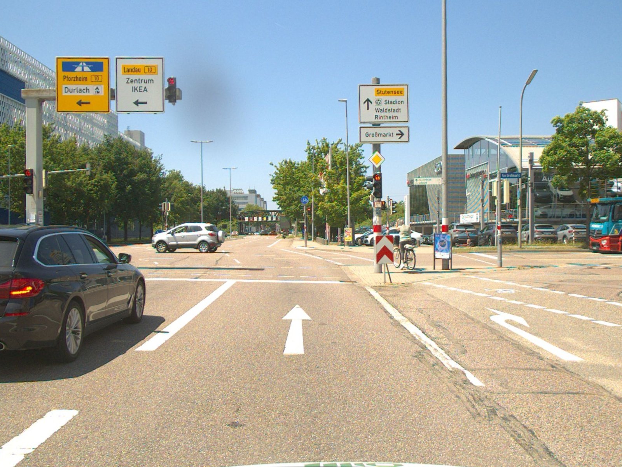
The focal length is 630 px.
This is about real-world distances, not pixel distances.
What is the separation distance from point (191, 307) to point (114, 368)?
5176 mm

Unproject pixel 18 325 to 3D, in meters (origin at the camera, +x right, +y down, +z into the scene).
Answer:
(-2.75, 0.83, 5.96)

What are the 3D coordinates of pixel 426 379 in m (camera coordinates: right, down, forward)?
(1.21, 1.45, 6.55)

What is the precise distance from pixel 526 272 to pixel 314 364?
15.9 m

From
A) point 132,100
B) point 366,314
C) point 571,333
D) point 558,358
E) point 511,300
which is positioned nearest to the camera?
point 558,358

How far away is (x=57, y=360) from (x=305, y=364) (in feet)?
8.83

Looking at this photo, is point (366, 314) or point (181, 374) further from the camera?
point (366, 314)

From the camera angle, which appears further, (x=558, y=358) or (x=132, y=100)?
(x=132, y=100)

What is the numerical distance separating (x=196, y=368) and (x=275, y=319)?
12.8 feet

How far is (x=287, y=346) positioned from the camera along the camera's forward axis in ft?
26.8

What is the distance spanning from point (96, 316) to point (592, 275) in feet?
55.8

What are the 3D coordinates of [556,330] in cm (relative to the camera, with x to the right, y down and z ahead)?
(391, 147, 997)

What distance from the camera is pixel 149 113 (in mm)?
21318

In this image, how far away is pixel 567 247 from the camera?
35.9 meters

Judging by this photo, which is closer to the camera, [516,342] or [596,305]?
[516,342]

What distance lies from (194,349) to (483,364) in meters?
3.56

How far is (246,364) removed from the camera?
7181 mm

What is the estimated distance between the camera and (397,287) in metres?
16.5

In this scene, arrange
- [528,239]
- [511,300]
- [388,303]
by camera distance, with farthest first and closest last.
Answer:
[528,239] > [511,300] > [388,303]

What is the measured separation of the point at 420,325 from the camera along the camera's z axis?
10.1 m

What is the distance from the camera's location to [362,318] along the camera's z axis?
1087 centimetres

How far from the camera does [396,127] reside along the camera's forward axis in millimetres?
21038

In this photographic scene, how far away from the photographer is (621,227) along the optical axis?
1270 inches
